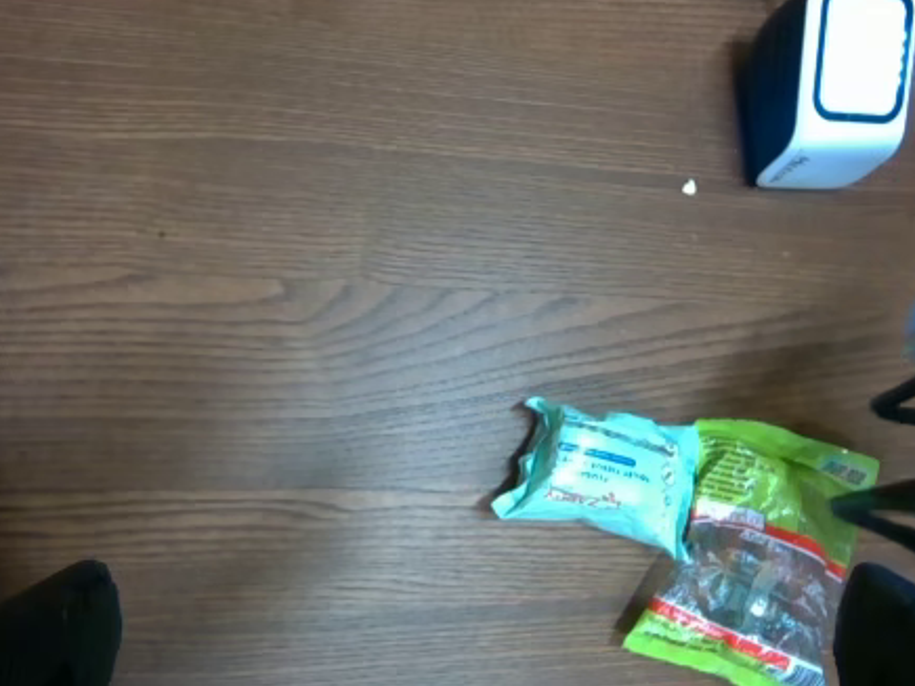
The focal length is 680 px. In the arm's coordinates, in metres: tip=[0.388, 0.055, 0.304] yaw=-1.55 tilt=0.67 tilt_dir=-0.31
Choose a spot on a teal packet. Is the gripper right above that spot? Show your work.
Teal packet: at (605, 466)
Where the gripper would land: (329, 507)
Gap right in the picture: about 0.150 m
Gap up in the picture: about 0.025 m
Picture right, in the arm's axes = (cos(yaw), sin(yaw)) = (cos(-1.55), sin(-1.55)) = (0.021, -1.000)
Picture up, in the arm's axes = (-sin(yaw), cos(yaw)) = (1.000, 0.021)
Move = gap right * picture right + gap up * picture up = 0.150 * (0.021, -1.000) + 0.025 * (1.000, 0.021) = (0.028, -0.149) m
Target = tip + move = (0.388, 0.055) + (0.028, -0.149) = (0.416, -0.094) m
Distance to move = sqrt(0.028^2 + (-0.149)^2) = 0.152 m
Lined up (within 0.02 m)? 0.152 >= 0.02, so no
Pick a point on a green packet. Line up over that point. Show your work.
Green packet: at (741, 613)
Where the gripper would land: (329, 507)
Gap right in the picture: about 0.243 m
Gap up in the picture: about -0.061 m
Picture right, in the arm's axes = (cos(yaw), sin(yaw)) = (cos(-1.55), sin(-1.55)) = (0.021, -1.000)
Picture up, in the arm's axes = (-sin(yaw), cos(yaw)) = (1.000, 0.021)
Move = gap right * picture right + gap up * picture up = 0.243 * (0.021, -1.000) + (-0.061) * (1.000, 0.021) = (-0.056, -0.244) m
Target = tip + move = (0.388, 0.055) + (-0.056, -0.244) = (0.332, -0.189) m
Distance to move = sqrt((-0.056)^2 + (-0.244)^2) = 0.250 m
Lined up before moving (within 0.02 m)? 0.250 >= 0.02, so no
